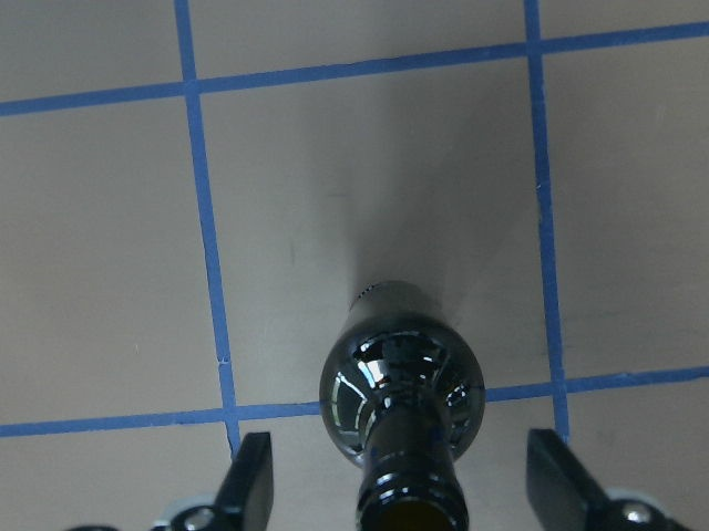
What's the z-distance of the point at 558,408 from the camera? 37.3 cm
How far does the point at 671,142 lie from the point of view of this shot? 35.3 cm
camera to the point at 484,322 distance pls 36.9 cm
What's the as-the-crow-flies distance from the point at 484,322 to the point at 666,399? 14.4 cm
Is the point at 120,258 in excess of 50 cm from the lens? no
